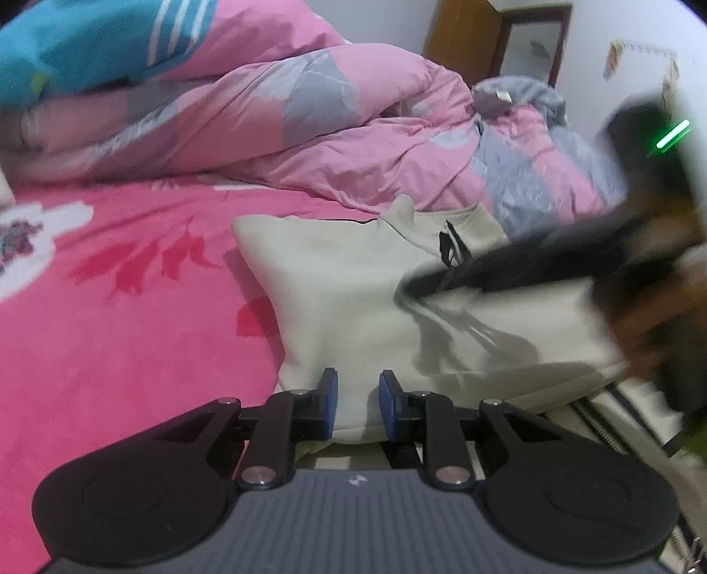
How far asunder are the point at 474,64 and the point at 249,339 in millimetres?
2796

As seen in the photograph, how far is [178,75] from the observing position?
0.310m

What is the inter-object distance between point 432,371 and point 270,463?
12.6 cm

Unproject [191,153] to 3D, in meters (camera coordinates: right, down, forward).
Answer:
(-0.227, -0.206, 0.381)

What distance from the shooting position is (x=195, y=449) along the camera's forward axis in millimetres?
65

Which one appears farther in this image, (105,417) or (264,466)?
(105,417)

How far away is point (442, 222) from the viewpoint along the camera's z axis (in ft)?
1.406

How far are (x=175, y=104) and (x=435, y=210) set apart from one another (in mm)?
394

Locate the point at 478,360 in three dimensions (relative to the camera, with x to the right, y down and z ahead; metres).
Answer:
(0.073, 0.034, 0.184)

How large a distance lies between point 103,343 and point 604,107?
216.9 centimetres

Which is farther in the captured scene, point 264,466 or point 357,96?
point 357,96

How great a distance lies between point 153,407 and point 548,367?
0.224 m

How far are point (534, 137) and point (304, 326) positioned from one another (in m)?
0.672

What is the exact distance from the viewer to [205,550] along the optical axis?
38mm

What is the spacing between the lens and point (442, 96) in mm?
632

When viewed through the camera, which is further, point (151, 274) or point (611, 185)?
point (611, 185)

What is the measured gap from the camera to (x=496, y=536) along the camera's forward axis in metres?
0.042

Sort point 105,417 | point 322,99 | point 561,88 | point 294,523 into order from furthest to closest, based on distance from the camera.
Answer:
point 561,88, point 322,99, point 105,417, point 294,523

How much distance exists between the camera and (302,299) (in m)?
0.182

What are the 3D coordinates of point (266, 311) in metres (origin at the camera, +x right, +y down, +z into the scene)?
(-0.061, 0.006, 0.220)

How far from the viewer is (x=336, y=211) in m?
0.426

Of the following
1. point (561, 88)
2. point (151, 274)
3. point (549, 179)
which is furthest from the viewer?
point (561, 88)

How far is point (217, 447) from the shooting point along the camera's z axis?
2.84 inches
